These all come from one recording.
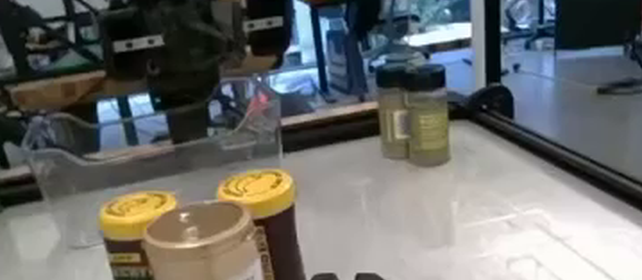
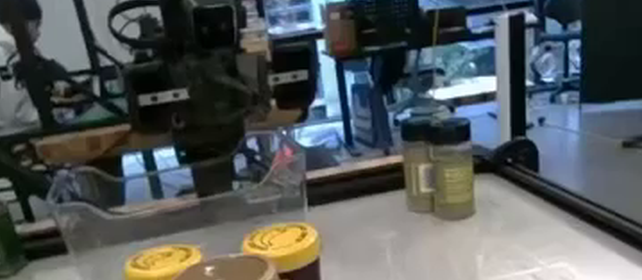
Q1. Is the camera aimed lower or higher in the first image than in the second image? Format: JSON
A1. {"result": "lower"}

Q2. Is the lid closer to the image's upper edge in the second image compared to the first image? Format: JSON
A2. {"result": "no"}

